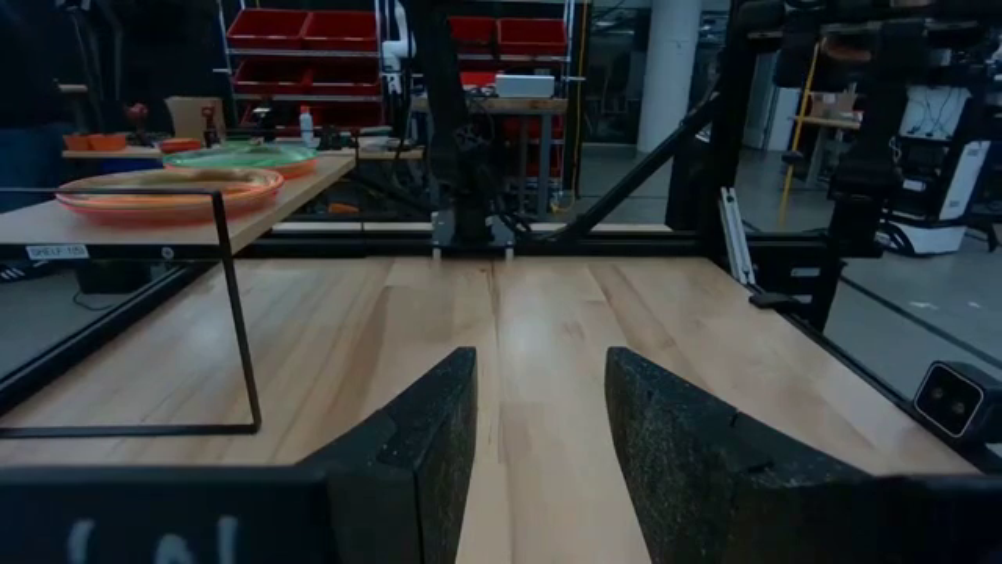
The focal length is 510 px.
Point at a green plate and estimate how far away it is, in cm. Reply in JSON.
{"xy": [287, 157], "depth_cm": 57.4}
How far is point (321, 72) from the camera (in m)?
3.714
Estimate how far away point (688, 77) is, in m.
4.366
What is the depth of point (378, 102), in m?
3.750
